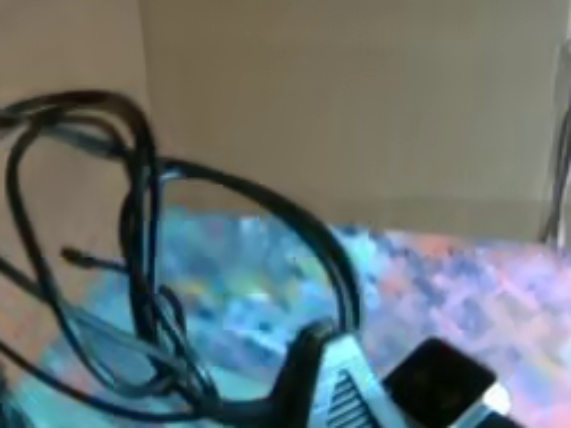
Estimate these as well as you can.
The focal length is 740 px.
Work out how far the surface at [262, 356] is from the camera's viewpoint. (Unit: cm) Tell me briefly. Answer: Roughly 104.9 centimeters from the viewpoint.
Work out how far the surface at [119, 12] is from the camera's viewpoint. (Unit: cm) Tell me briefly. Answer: Roughly 76.6 centimeters from the viewpoint.
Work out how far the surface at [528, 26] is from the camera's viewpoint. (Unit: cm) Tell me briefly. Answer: Roughly 76.8 centimeters from the viewpoint.
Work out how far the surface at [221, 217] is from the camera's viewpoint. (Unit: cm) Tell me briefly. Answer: Roughly 95.6 centimeters from the viewpoint.
